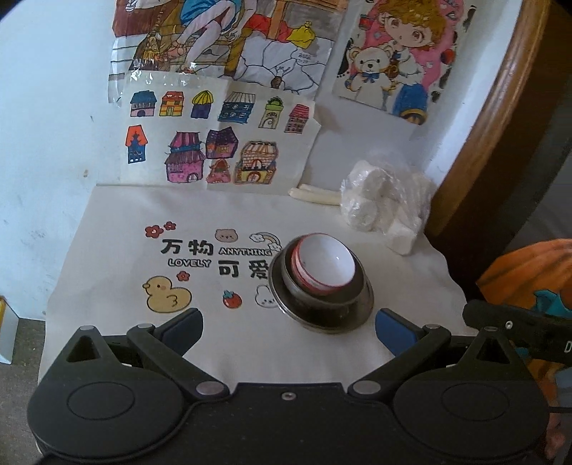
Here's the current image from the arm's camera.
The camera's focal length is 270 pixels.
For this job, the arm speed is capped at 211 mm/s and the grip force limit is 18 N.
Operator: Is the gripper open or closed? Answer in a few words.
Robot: It is open.
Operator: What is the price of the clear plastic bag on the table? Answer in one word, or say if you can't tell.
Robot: Unknown
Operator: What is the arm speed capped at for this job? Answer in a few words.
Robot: 211 mm/s
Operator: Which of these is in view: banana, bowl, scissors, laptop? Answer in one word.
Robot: Bowl
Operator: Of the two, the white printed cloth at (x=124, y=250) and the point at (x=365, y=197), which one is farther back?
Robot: The point at (x=365, y=197).
